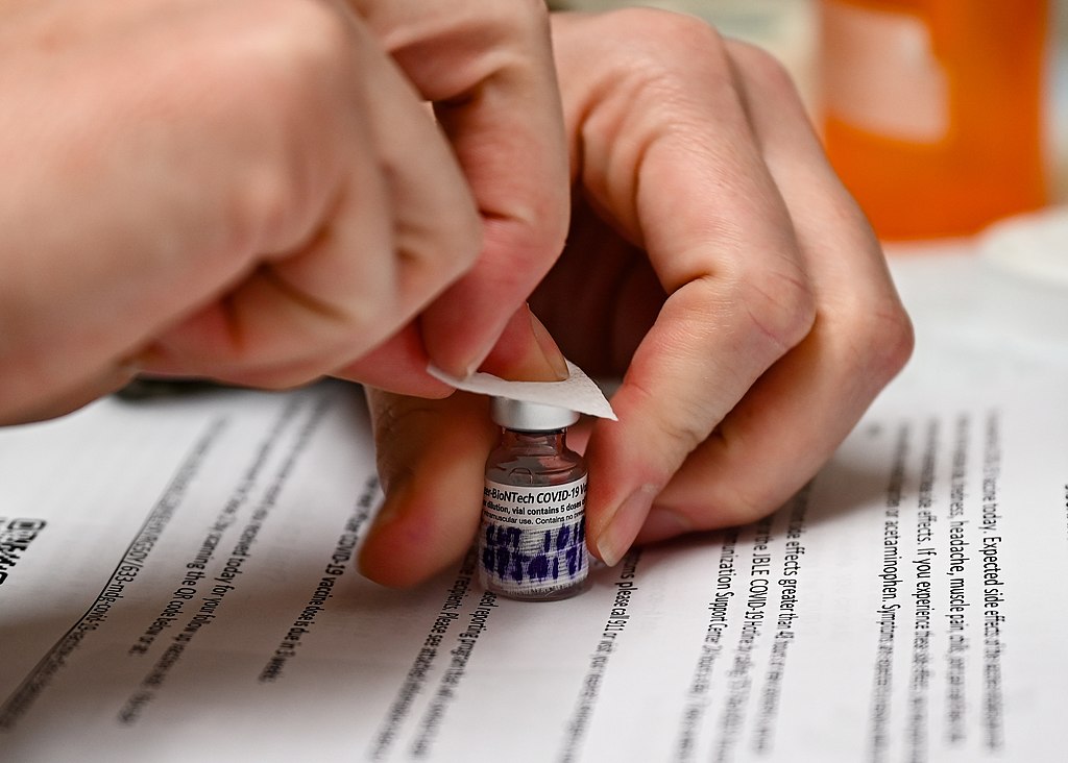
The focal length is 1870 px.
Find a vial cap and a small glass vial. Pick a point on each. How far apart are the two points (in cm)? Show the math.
Vial cap: pixel (531, 415), depth ≈ 27.2 cm
Small glass vial: pixel (534, 506), depth ≈ 27.5 cm
Gap across the image ≈ 1.3 cm
Depth gap = 27.5 − 27.2 = 0.3 cm
Straight-line distance = √(gap across the image² + depth gap²) = √(1.3² + 0.3²) = 1.3 cm
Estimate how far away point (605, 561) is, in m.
0.284
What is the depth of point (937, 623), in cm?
26.5
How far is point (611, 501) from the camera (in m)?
0.282
